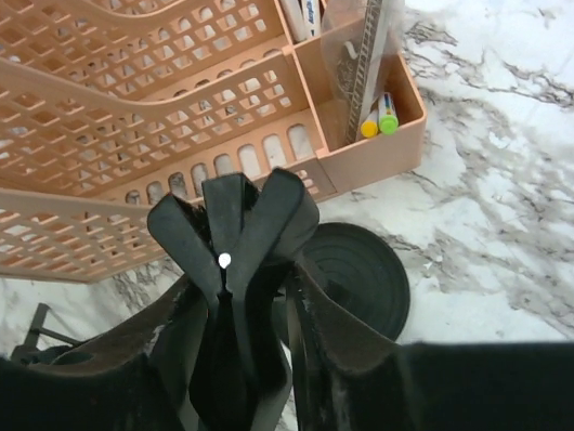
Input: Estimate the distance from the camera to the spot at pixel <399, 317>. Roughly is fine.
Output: 0.30 m
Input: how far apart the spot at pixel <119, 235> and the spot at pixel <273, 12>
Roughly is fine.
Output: 0.22 m
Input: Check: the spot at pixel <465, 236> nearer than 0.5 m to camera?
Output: yes
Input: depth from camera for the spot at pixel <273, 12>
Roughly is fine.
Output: 0.36 m
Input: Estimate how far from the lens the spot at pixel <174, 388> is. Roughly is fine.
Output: 0.08 m
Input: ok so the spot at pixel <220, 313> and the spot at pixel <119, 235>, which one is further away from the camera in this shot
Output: the spot at pixel <119, 235>
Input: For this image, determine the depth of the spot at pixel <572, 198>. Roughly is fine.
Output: 0.31 m
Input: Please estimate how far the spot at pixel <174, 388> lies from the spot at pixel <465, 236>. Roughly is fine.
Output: 0.28 m
